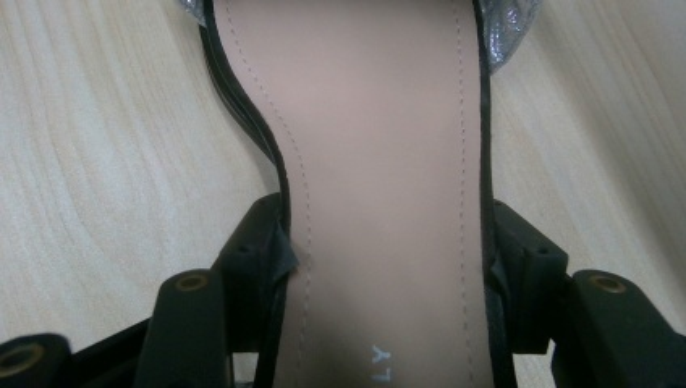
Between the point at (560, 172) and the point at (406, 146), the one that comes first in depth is the point at (406, 146).
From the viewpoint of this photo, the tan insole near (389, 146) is 3.3in away.
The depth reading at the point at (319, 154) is 3.3in.
